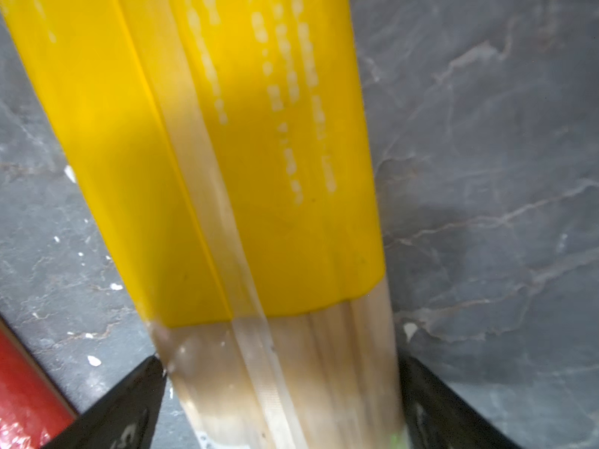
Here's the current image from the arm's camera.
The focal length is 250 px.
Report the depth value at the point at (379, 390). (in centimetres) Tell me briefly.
The camera sees the point at (379, 390) at a depth of 7.8 cm.
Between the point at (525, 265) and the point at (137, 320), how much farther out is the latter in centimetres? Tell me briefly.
The extra depth of the point at (137, 320) over the point at (525, 265) is 3.2 cm.
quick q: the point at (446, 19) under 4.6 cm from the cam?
No
